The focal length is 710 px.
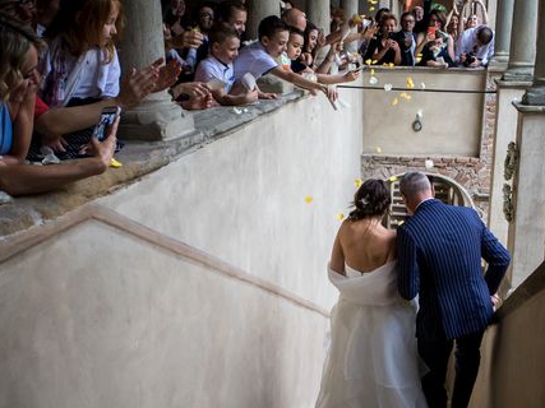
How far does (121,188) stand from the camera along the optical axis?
275cm

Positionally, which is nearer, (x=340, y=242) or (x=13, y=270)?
(x=13, y=270)

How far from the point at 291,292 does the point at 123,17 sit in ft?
11.4

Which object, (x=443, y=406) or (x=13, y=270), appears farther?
(x=443, y=406)

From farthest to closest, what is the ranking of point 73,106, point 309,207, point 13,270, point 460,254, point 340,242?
point 309,207 > point 340,242 > point 460,254 > point 73,106 > point 13,270

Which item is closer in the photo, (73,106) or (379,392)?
(73,106)

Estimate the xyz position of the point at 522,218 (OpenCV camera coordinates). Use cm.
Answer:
(275, 16, 768)

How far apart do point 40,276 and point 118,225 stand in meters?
0.55

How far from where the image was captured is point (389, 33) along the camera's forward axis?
12501 millimetres

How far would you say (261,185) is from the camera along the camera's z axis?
499 centimetres

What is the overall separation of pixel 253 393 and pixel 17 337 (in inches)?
108

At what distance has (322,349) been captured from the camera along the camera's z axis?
7.93 meters

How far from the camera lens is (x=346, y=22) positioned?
12.0 metres

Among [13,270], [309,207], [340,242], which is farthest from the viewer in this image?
[309,207]

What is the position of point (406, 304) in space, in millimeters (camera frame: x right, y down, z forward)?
(910, 680, 4752)

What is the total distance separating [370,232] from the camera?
456cm

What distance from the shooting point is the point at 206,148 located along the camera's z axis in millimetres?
3718

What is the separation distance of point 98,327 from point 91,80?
4.19 feet

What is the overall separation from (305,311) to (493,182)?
21.1ft

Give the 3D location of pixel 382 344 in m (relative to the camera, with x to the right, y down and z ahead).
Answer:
(0.73, 0.93, 4.63)

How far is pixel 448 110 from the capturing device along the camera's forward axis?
13.0 m

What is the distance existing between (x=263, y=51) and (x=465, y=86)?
795 centimetres

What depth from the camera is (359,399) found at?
4.79 meters
